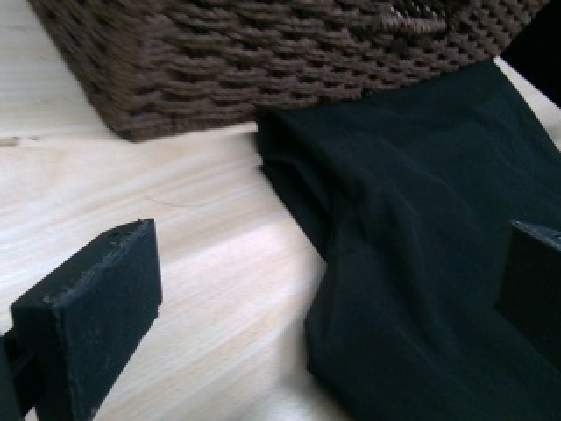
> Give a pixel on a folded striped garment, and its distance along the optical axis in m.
There isn't a folded striped garment in this view.
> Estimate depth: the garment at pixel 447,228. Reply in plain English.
0.20 m or so.
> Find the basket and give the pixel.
274,53
